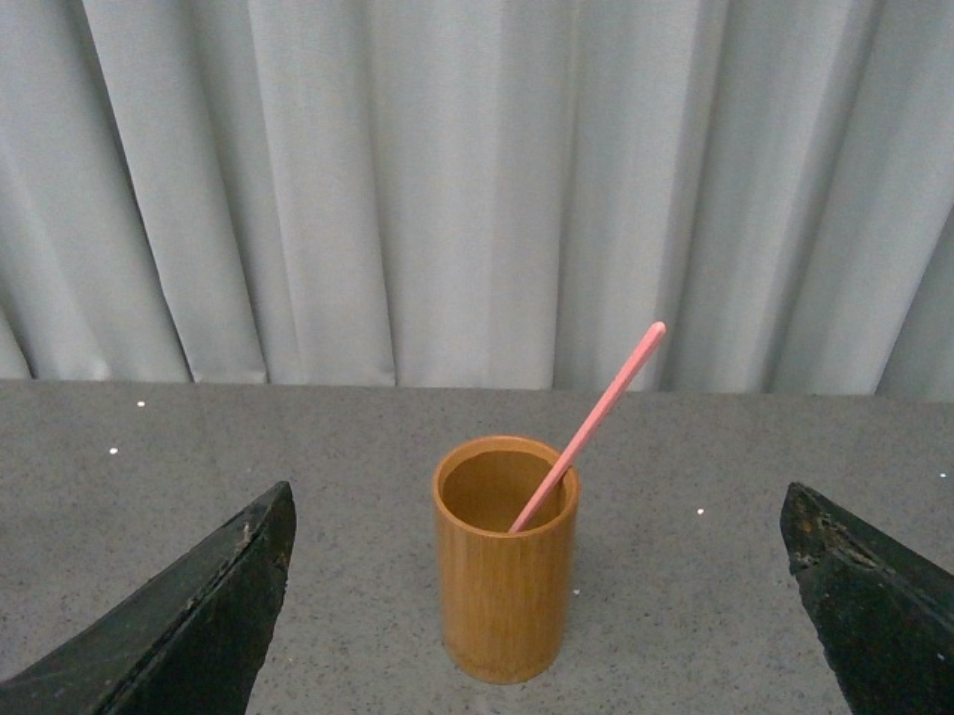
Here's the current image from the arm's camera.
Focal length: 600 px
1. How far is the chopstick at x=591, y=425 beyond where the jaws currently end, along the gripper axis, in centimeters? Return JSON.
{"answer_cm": 18.6}
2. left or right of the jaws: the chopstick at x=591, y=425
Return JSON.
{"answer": "right"}
